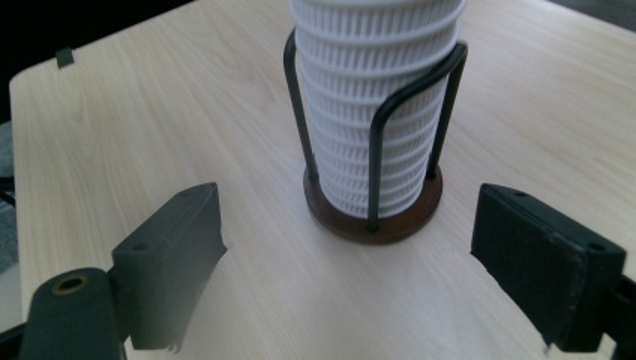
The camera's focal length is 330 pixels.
Identify whichever of the spot at <224, 270> and the spot at <597, 33> lies farther from the camera.
[A] the spot at <224, 270>
[B] the spot at <597, 33>
-> B
How far into the scene is the spot at <141, 140>, counting from the camera?
[A] 33.1 centimetres
[B] 18.9 centimetres
-> A
the depth at the spot at <594, 267>?
[A] 1.4 centimetres
[B] 3.0 centimetres
[C] 0.7 centimetres
[D] 6.4 centimetres
-> D
The spot at <275, 114> — depth?
[A] 153.1 centimetres
[B] 32.8 centimetres
[C] 91.6 centimetres
[D] 54.8 centimetres
-> B
quick q: the spot at <620, 83> under 65 centimetres from the cam?
[A] No
[B] Yes
-> B
Depth reading at the spot at <551, 45>?
[A] 33.8 centimetres
[B] 21.4 centimetres
-> A
